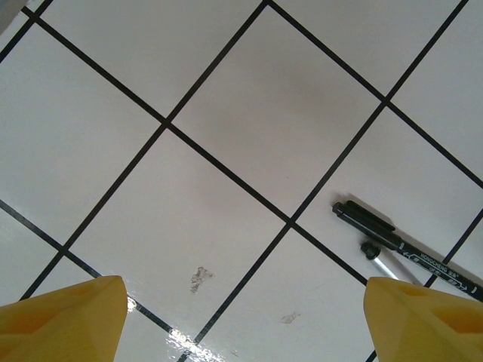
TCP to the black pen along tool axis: 9 centimeters
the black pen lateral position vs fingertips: 7 centimeters right
